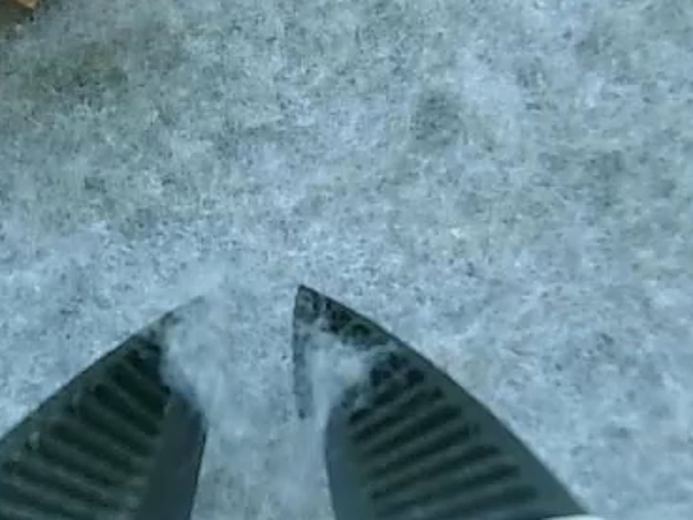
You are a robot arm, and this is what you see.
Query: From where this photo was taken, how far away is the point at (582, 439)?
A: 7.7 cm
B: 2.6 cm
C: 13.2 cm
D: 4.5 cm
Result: C
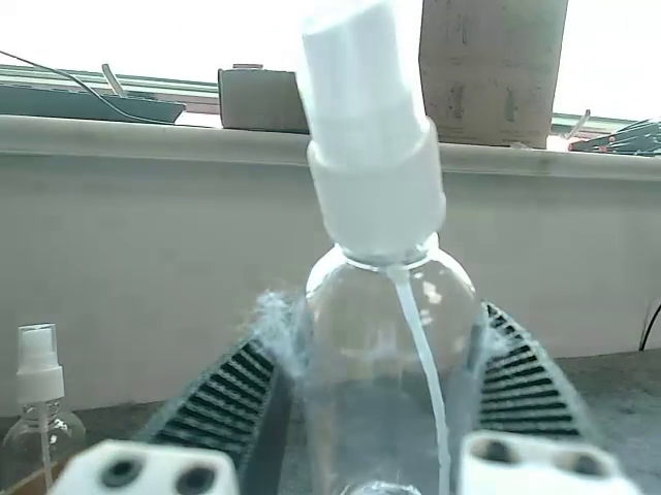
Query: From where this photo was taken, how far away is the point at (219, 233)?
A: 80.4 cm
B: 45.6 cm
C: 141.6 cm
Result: B
